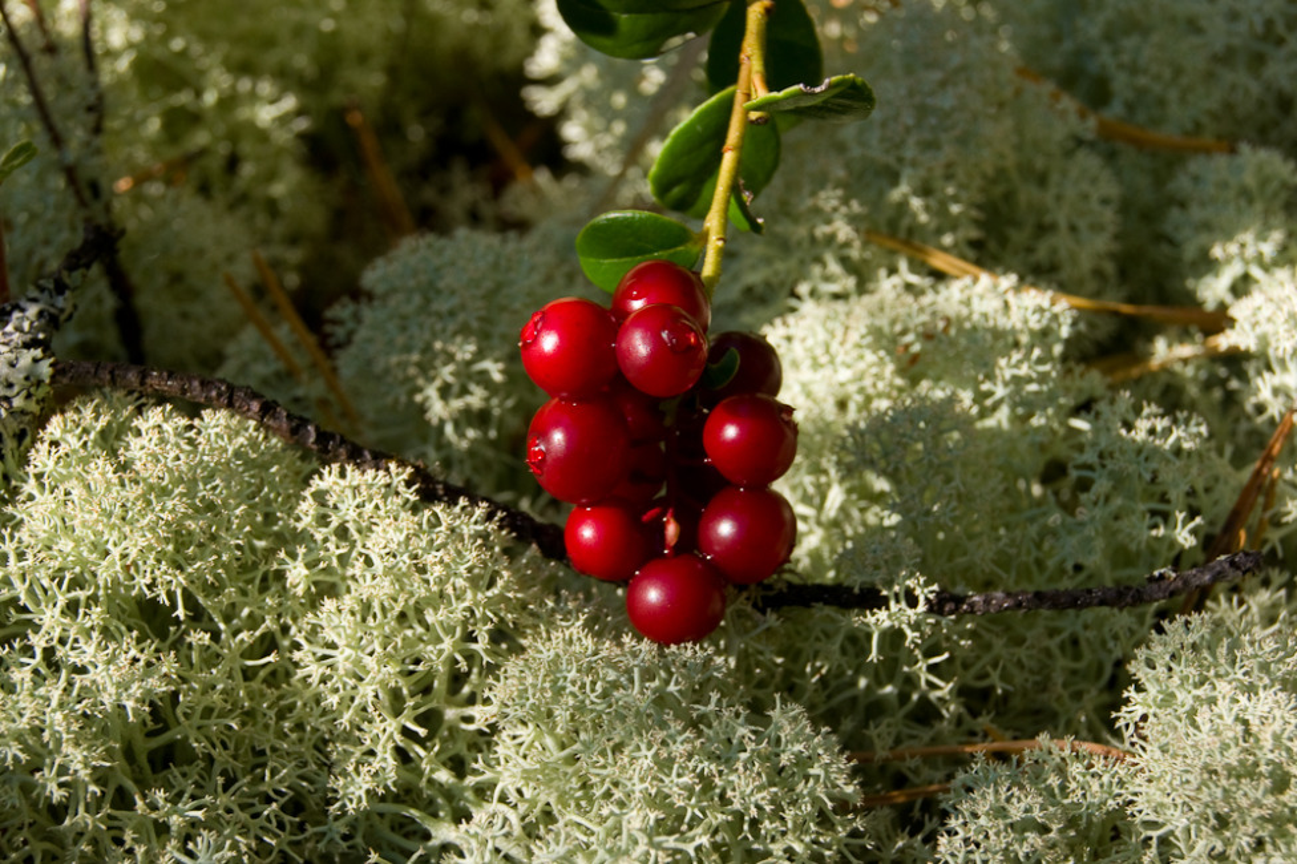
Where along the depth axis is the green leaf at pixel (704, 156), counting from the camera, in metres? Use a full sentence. The green leaf at pixel (704, 156) lies at roughly 0.124 m from the camera.
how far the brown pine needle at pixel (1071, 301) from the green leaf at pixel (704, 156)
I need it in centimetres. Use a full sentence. Taking depth into account, the brown pine needle at pixel (1071, 301) and the green leaf at pixel (704, 156) are 4.4 cm apart.
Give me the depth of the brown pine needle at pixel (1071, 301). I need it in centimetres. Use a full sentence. Relative to the camera, the brown pine needle at pixel (1071, 301) sits at a depth of 14.6 cm.
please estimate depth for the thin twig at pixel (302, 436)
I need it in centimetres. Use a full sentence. From where the picture was taken, the thin twig at pixel (302, 436) is about 11.8 cm away.
